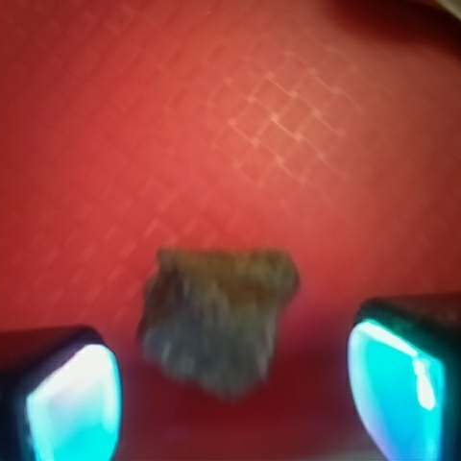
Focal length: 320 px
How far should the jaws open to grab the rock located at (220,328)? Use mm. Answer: 37
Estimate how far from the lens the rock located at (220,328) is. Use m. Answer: 0.080
